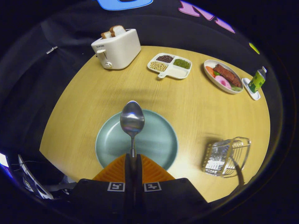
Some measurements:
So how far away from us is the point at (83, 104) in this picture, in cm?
31.1 centimeters.
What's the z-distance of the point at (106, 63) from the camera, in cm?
Around 33.4 centimeters.
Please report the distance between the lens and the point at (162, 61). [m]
About 0.374 meters from the camera.
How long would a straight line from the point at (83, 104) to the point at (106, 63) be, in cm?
21.5 centimeters
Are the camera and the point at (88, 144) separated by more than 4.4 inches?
Yep
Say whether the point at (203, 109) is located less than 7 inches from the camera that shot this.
Nope
